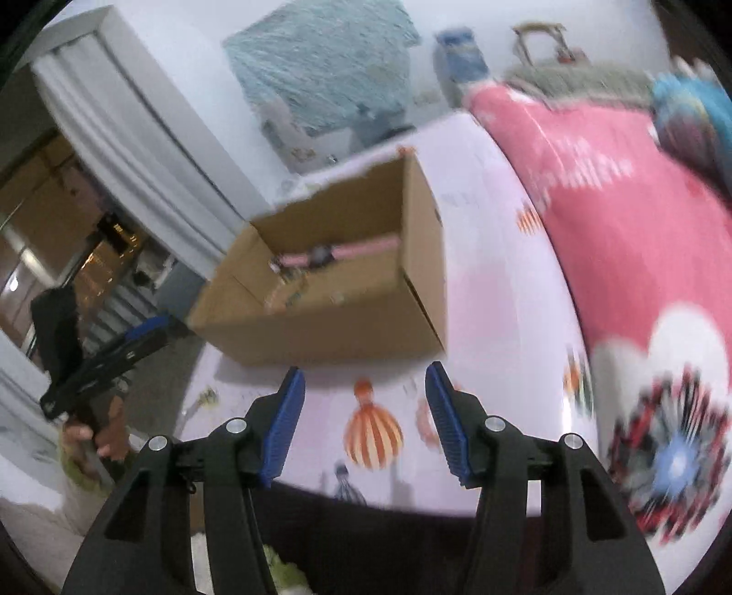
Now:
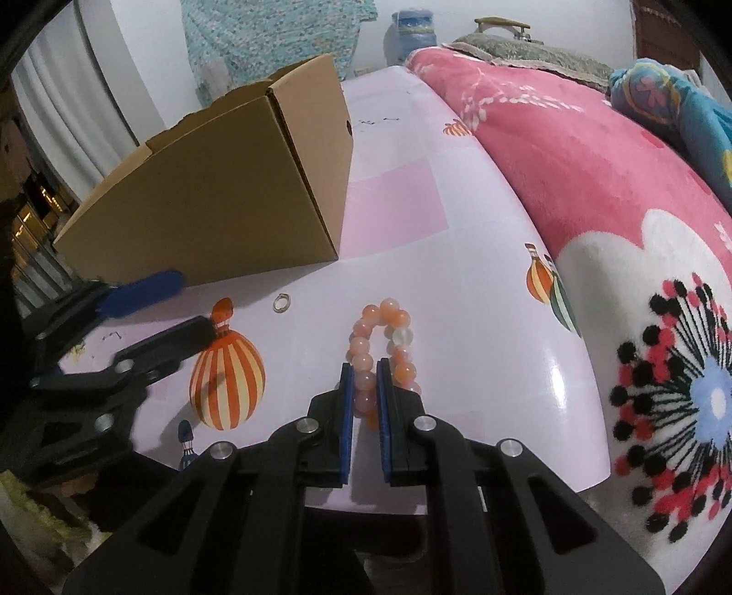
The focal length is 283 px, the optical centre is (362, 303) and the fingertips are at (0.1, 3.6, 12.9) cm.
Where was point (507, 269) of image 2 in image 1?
[553, 371]
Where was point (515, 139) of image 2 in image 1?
[573, 239]
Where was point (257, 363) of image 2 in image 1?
[396, 428]
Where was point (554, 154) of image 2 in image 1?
[601, 259]
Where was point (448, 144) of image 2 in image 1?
[521, 241]
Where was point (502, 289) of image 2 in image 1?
[547, 384]
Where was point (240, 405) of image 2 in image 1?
[386, 454]
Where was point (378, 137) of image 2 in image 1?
[462, 224]
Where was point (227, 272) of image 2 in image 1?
[359, 357]
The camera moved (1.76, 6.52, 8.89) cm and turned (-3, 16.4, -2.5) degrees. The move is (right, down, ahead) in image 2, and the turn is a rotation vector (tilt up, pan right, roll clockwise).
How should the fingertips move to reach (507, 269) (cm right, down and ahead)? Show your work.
Match in image 1: (553, 371)
Lens distortion: too large to triangulate
Estimated depth: about 12.5 cm
Right of the camera: about 7.1 cm
Down from the camera: about -1.6 cm
From the fingertips = (right, down, depth) - fingertips = (7.1, -1.6, 12.5) - (0.1, 3.6, 12.9) = (7.0, -5.2, -0.4) cm
Between the fingers? no
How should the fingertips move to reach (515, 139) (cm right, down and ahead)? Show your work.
Match in image 1: (573, 239)
Lens distortion: too large to triangulate
Estimated depth: about 18.3 cm
Right of the camera: about 12.9 cm
Down from the camera: about -13.8 cm
From the fingertips = (right, down, depth) - fingertips = (12.9, -13.8, 18.3) - (0.1, 3.6, 12.9) = (12.8, -17.4, 5.4) cm
Between the fingers? no
